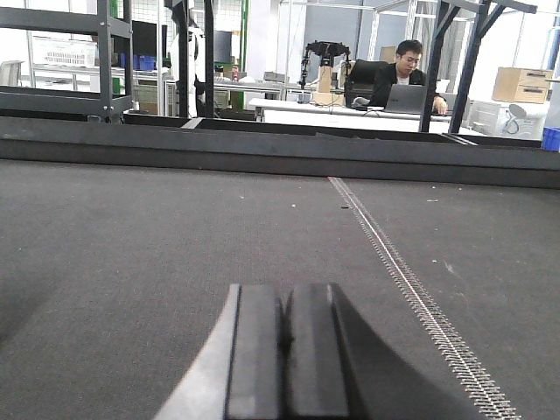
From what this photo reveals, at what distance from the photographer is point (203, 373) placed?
0.080 m

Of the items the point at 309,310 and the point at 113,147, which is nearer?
the point at 309,310

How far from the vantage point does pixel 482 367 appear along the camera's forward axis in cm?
36.3

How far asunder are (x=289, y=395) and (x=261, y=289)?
33 mm

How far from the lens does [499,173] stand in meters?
0.967

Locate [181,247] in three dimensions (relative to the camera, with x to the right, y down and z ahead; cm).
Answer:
(-12.5, 6.6, 55.2)

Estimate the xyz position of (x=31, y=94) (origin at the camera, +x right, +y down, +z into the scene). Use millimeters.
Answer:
(-878, -357, 1541)

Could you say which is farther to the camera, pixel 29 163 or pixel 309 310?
pixel 29 163

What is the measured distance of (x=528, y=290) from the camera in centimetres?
50.3

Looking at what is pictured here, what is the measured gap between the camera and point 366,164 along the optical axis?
0.946 m

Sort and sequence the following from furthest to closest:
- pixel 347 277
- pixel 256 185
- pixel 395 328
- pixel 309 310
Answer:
pixel 256 185
pixel 347 277
pixel 395 328
pixel 309 310

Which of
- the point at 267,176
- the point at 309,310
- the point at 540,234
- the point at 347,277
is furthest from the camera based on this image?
the point at 267,176

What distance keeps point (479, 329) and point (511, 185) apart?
660mm

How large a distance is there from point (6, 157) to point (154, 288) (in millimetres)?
648

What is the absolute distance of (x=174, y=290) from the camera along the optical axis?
0.447 m

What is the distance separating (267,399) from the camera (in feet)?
0.239

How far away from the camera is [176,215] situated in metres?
0.654

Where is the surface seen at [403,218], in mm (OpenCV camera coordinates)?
(206, 37, 719)

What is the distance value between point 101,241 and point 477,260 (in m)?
0.487

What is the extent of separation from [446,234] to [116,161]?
2.169 feet

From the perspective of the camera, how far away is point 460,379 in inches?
13.73

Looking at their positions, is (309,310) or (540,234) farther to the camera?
(540,234)

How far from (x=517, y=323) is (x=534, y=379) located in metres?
0.089
